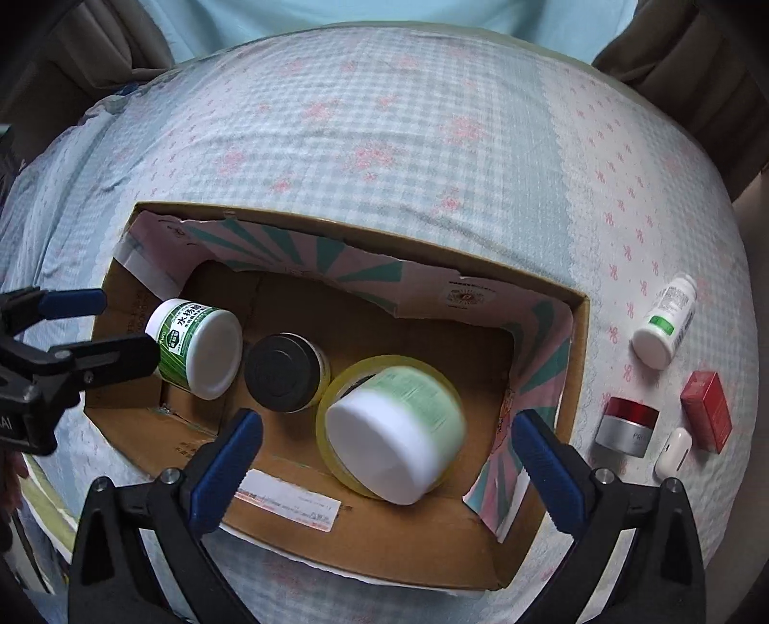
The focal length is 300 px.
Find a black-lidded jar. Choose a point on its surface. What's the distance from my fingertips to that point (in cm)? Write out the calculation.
Where the fingertips would meet: pixel (387, 410), depth ≈ 12.9 cm
Black-lidded jar: pixel (284, 372), depth ≈ 17.5 cm
Forward = object depth - fingertip depth = 17.5 - 12.9 = 4.6 cm
Right of the fingertips ≈ -6.4 cm
Down from the fingertips ≈ -0.9 cm
Distance = sqrt(forward^2 + right^2 + down^2) = sqrt(4.6^2 + (-6.4)^2 + (-0.9)^2) = 7.9 cm
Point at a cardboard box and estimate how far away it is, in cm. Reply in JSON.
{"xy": [575, 346], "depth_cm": 12.1}
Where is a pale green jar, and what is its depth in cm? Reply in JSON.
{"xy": [397, 432], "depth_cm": 12.7}
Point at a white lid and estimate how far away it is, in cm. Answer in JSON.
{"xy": [200, 348], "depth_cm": 16.6}
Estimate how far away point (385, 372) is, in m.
0.158
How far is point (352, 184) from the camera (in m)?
0.243
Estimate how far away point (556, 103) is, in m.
0.247
